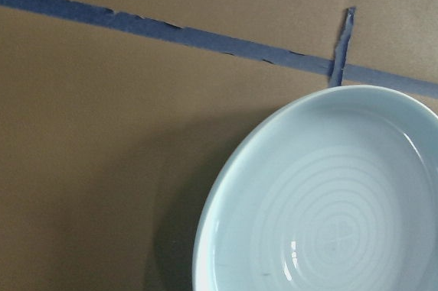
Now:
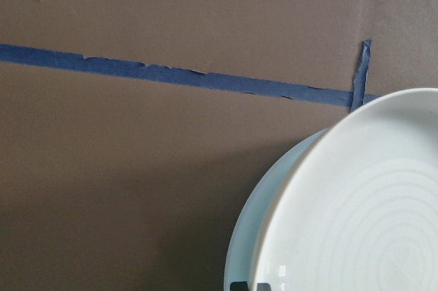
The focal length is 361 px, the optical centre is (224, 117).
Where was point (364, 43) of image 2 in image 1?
[348, 11]
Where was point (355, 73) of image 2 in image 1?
[337, 41]
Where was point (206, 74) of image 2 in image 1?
[182, 28]
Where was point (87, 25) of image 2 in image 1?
out of view
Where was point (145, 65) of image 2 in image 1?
[114, 12]
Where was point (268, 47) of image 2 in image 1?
[251, 5]
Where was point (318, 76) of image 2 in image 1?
[301, 41]
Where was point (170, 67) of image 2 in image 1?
[142, 17]
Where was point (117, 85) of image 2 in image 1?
[79, 32]
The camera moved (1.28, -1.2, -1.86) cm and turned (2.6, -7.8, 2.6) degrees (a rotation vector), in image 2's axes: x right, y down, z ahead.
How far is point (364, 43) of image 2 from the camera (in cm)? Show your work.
In image 1: (348, 11)
Lens distortion: small
Corrected for the turn = (348, 11) rotated by (-2.6, 7.8, -2.6) degrees = (399, 16)
Shift in x = 399 - 364 = 35 px
Pixels from centre = 399 - 224 = 175 px
Depth = (focal length × move right - pixels from centre × move ahead) / shift = (361 × 1.28 - 175 × (-1.86)) / 35 = (462.08 - (-325.5)) / 35 = 787.58 / 35 = 22.5 cm
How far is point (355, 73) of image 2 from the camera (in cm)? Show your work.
In image 1: (337, 41)
Lens distortion: small
Corrected for the turn = (337, 41) rotated by (-2.6, 7.8, -2.6) degrees = (389, 48)
Shift in x = 389 - 355 = 34 px
Pixels from centre = 389 - 224 = 165 px
Depth = (focal length × move right - pixels from centre × move ahead) / shift = (361 × 1.28 - 165 × (-1.86)) / 34 = (462.08 - (-306.9)) / 34 = 768.98 / 34 = 22.6 cm
